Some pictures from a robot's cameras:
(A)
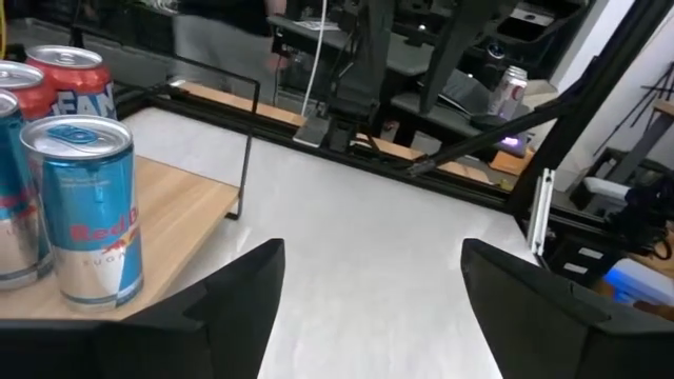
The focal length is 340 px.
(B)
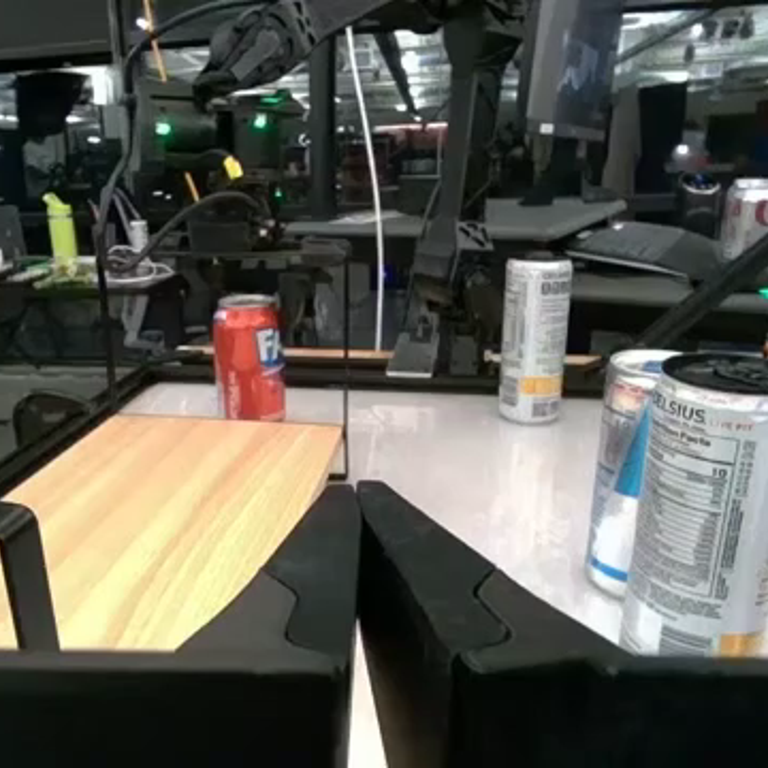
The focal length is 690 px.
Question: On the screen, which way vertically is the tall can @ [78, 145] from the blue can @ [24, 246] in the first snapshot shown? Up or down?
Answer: Up

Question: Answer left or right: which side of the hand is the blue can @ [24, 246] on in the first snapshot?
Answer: Left

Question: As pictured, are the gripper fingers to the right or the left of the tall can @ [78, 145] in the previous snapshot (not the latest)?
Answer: Right

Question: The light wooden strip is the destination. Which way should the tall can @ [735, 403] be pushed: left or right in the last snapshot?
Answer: Left

